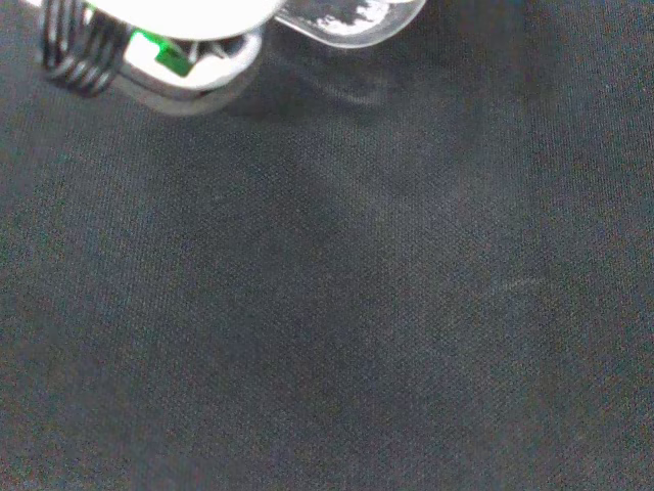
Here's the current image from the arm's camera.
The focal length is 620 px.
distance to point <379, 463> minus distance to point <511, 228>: -2 centimetres
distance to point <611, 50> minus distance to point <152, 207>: 3 centimetres
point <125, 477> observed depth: 11 centimetres
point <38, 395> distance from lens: 12 centimetres
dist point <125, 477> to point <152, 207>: 5 centimetres
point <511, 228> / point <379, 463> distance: 6 centimetres
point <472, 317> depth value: 13 centimetres
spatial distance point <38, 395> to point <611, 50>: 15 centimetres
